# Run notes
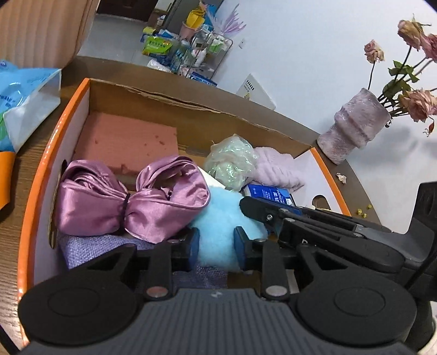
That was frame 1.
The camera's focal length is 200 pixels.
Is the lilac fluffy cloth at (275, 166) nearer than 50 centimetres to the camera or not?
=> Yes.
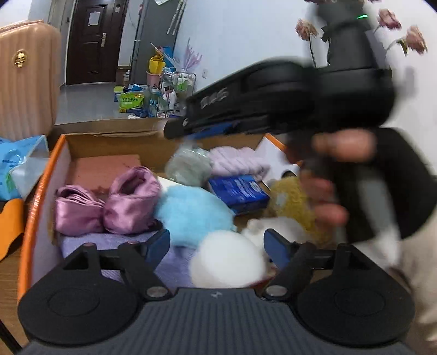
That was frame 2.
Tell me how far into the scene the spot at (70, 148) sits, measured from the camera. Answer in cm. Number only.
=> 21.6
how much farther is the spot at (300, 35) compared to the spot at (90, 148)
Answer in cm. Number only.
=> 21.1
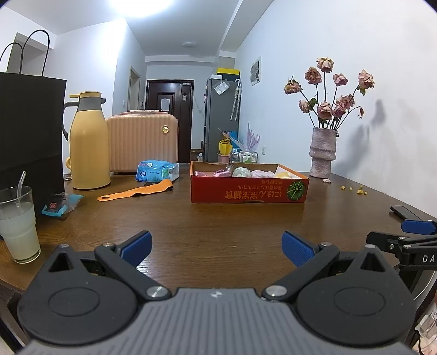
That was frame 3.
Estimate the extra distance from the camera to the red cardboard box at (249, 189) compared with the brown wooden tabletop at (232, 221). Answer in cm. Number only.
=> 9.2
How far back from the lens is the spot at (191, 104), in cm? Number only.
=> 479.3
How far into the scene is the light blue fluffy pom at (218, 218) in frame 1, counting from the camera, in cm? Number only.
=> 16.4
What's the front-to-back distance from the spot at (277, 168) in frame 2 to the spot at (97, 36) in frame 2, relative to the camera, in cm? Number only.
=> 245.3
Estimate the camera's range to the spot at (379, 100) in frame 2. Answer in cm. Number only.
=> 7.8
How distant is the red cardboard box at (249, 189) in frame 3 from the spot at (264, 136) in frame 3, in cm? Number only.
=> 183.9
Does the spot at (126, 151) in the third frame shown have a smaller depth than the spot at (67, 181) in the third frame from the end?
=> No.
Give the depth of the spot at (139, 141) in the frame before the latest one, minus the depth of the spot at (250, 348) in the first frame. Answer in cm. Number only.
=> 22.3
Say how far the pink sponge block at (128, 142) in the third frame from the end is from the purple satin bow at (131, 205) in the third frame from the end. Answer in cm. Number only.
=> 7.1
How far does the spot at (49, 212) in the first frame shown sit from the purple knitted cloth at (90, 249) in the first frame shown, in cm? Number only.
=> 3.5
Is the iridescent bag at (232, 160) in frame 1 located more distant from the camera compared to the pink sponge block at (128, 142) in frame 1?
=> Yes.
